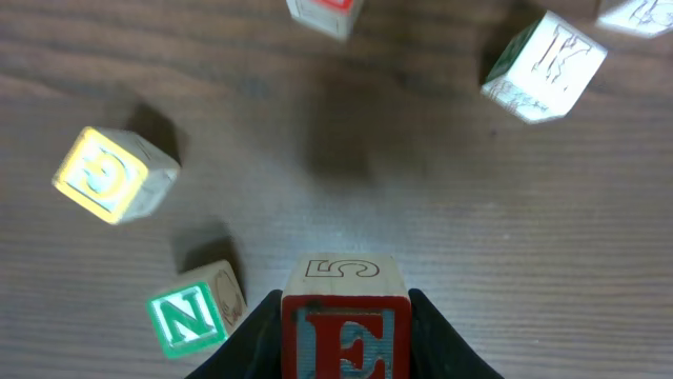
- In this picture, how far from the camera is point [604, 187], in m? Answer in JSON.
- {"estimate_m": 0.168}
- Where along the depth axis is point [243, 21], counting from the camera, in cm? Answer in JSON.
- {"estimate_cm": 16.4}
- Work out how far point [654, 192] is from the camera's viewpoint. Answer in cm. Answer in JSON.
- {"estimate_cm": 16.8}
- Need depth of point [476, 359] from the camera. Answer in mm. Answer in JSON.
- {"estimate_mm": 63}
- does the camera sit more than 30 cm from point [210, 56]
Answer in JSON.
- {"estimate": false}
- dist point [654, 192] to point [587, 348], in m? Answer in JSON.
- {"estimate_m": 0.086}
